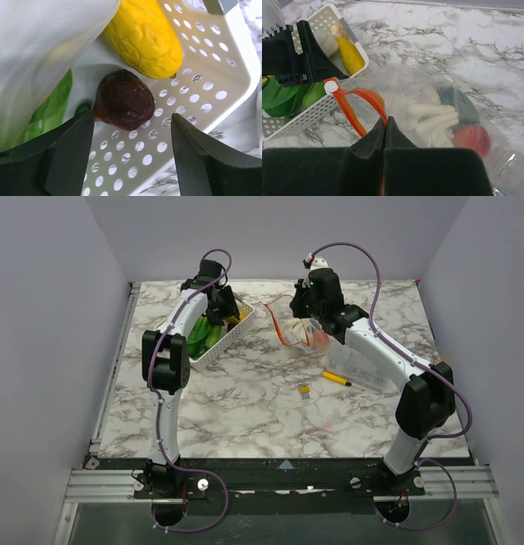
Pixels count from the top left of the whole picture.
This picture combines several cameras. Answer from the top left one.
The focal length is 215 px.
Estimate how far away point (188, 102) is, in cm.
17.5
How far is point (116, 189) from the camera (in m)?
0.169
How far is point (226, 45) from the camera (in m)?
0.138
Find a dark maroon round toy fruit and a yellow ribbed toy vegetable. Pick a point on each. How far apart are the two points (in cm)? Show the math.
Dark maroon round toy fruit: pixel (123, 100), depth ≈ 16.9 cm
Yellow ribbed toy vegetable: pixel (141, 39), depth ≈ 14.4 cm
Gap in the image plane ≈ 4.4 cm
Depth gap = 16.9 - 14.4 = 2.5 cm
Total distance = √(gap in the image plane² + depth gap²) = √(4.4² + 2.5²) = 5.1 cm
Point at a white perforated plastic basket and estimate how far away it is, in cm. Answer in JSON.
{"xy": [221, 85], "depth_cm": 16.4}
